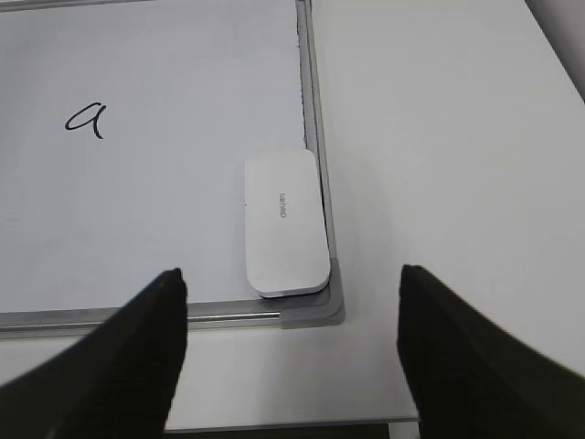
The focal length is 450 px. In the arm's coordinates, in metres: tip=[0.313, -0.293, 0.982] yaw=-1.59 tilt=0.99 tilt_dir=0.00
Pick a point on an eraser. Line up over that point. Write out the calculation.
Eraser: pixel (284, 224)
Going straight down, the gripper lands at: (296, 410)
Gap right in the picture ≈ -0.006 m
Gap up in the picture ≈ 0.137 m
Picture right, in the arm's axes = (cos(yaw), sin(yaw)) = (cos(-1.59), sin(-1.59)) = (-0.019, -1.000)
Picture up, in the arm's axes = (-sin(yaw), cos(yaw)) = (1.000, -0.019)
Move = gap right * picture right + gap up * picture up = -0.006 * (-0.019, -1.000) + 0.137 * (1.000, -0.019) = (0.137, 0.003) m
Goal = tip + move = (0.313, -0.293) + (0.137, 0.003) = (0.450, -0.290) m
Distance to move = sqrt(0.137^2 + 0.003^2) = 0.137 m
Lined up to begin with (within 0.02 m)? 0.137 >= 0.02, so no
